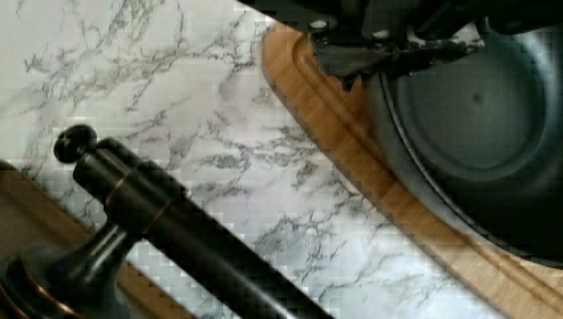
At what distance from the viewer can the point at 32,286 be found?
130 mm

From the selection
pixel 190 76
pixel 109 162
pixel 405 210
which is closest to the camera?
pixel 109 162

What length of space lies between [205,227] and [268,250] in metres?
0.09

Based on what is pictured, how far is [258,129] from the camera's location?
24.3 cm

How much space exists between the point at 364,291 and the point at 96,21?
224 mm

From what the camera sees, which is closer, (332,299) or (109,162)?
(109,162)

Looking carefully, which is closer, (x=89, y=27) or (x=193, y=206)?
(x=193, y=206)

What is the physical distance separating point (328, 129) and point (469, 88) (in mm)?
83

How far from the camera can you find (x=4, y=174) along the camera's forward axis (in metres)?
0.21

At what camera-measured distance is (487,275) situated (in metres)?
0.22

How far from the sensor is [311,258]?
0.773 feet

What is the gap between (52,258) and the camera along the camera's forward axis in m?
0.14

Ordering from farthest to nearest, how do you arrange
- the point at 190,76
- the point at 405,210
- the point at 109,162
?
the point at 190,76
the point at 405,210
the point at 109,162

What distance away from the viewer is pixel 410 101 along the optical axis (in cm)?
22.2

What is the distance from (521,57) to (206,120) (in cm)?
18.5

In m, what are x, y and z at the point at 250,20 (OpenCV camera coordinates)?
(-0.023, -0.082, 0.250)

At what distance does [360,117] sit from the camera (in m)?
0.23

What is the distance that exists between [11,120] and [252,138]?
0.14 metres

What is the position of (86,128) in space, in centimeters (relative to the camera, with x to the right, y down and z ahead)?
(-7.7, -1.0, 15.7)

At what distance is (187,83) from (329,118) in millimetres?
88

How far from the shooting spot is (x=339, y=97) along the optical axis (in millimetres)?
229

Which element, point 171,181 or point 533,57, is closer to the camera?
point 171,181

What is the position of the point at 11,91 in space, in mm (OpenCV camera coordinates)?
(-161, -37, 238)
